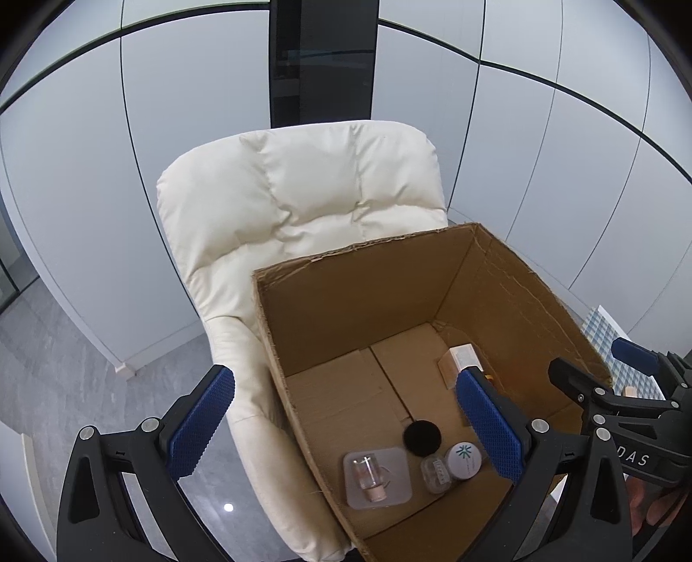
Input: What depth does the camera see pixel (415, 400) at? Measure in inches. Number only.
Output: 14.4
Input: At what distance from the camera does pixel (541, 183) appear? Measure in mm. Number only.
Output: 967
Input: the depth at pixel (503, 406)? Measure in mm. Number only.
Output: 73
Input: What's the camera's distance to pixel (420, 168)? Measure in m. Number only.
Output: 0.444
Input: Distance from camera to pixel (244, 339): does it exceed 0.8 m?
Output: no
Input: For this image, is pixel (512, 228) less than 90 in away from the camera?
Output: yes
